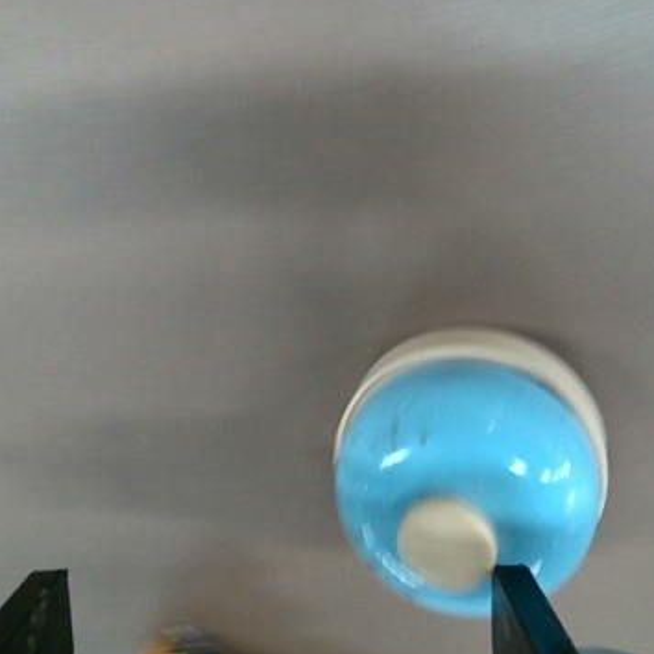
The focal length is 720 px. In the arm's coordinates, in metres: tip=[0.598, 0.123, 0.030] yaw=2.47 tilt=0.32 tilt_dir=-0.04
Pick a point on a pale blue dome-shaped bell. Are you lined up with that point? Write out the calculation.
Pale blue dome-shaped bell: at (468, 440)
Spot straight below the gripper: (321, 496)
Error right in the image ≈ 0.041 m
Error up in the image ≈ 0.039 m
Image right, in the arm's axes = (cos(yaw), sin(yaw)) = (cos(2.47), sin(2.47)) = (-0.783, 0.622)
Image up, in the arm's axes = (-sin(yaw), cos(yaw)) = (-0.622, -0.783)
Move = error right × image right + error up × image up = 0.041 × (-0.783, 0.622) + 0.039 × (-0.622, -0.783) = (-0.056, -0.005) m
Goal = tip + move = (0.598, 0.123) + (-0.056, -0.005) = (0.542, 0.118) m
Distance to move = √((-0.056)² + (-0.005)²) = 0.056 m
Lined up (within 0.02 m)? 0.056 ≥ 0.02, so no
